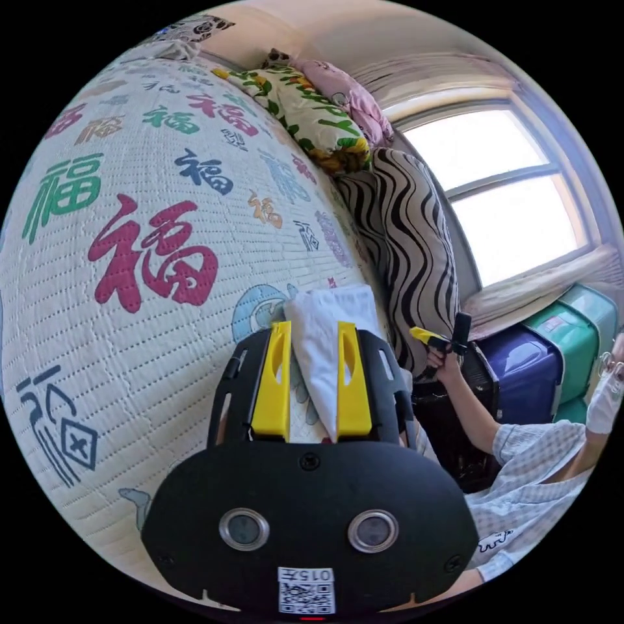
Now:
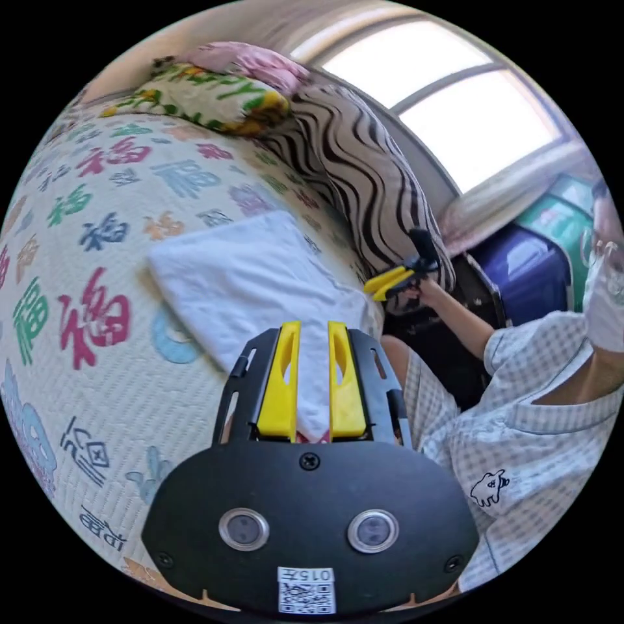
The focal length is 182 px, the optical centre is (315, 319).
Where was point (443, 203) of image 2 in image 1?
[466, 293]
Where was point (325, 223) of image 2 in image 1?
[371, 280]
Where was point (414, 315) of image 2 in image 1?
[423, 387]
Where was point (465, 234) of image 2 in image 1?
[477, 327]
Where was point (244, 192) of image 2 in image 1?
[325, 221]
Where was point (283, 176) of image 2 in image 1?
[347, 221]
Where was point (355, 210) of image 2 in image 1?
[402, 278]
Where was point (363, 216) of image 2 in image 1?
[407, 285]
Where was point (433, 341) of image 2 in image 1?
[431, 414]
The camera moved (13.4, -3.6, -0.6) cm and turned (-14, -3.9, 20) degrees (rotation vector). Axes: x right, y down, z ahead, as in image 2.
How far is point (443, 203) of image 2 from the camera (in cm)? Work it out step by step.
Same point in image 1: (466, 293)
Lens distortion: too large to triangulate
Depth by eye: about 77.3 cm
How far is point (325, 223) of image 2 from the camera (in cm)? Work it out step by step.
Same point in image 1: (371, 280)
Lens distortion: too large to triangulate
Depth by eye: about 63.3 cm
